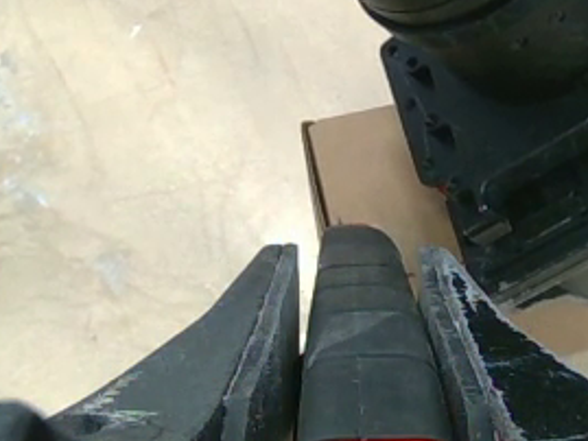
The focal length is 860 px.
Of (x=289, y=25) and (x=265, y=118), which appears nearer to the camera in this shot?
(x=265, y=118)

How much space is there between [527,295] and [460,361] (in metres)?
0.123

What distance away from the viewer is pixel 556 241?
198 millimetres

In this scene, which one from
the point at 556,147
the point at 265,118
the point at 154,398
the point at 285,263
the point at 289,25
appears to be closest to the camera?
the point at 154,398

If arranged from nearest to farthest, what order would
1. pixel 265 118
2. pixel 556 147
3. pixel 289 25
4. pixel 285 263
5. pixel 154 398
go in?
pixel 154 398
pixel 285 263
pixel 556 147
pixel 265 118
pixel 289 25

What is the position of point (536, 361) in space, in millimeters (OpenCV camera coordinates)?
(26, 15, 93)

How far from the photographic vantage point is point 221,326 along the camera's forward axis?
0.107 m

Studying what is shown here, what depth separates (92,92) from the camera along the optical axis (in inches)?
16.58

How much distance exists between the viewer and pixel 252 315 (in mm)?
110

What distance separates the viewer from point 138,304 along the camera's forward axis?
1.189ft

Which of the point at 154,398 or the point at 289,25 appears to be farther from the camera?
the point at 289,25

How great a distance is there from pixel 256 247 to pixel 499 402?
0.289 metres

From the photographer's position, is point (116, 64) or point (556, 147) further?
point (116, 64)

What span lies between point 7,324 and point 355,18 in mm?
214

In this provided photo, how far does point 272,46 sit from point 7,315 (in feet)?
0.567

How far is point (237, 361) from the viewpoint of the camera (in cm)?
9.5

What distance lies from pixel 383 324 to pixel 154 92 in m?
0.319

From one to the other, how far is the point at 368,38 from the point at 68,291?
7.19 inches

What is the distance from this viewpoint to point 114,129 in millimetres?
409

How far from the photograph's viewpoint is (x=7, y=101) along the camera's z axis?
16.74 inches

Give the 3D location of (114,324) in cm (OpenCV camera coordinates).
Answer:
(-7.2, 4.2, 35.9)

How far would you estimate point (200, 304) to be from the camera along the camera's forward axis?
359mm

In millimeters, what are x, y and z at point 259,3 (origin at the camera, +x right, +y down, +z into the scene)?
(-18, -111, 437)
